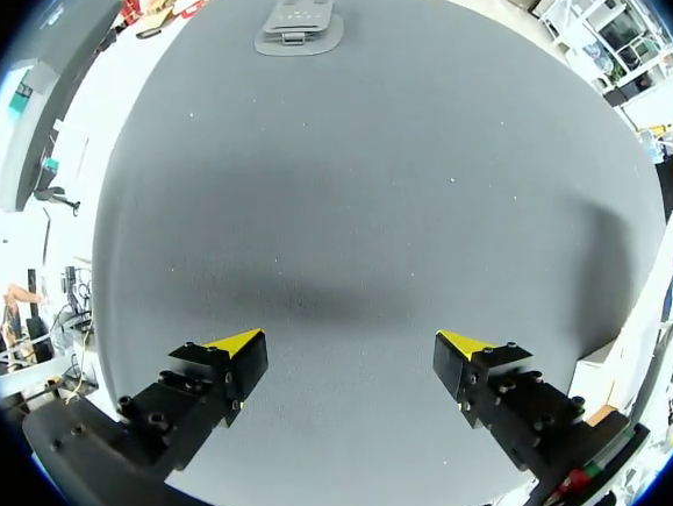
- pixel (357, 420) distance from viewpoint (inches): 5.9
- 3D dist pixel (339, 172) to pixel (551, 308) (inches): 8.6
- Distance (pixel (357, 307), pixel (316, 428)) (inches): 4.0
